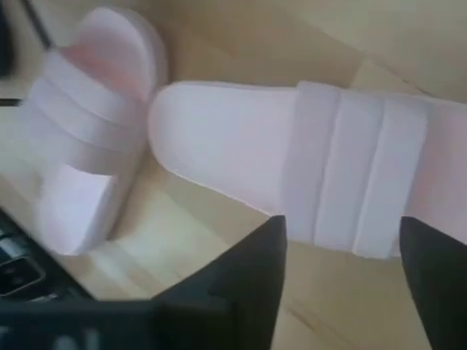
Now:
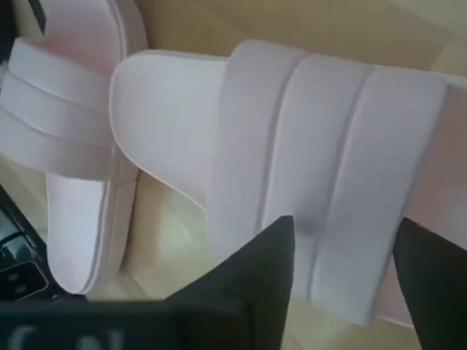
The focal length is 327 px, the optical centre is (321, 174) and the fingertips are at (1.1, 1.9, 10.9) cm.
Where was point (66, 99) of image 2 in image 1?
[102, 116]
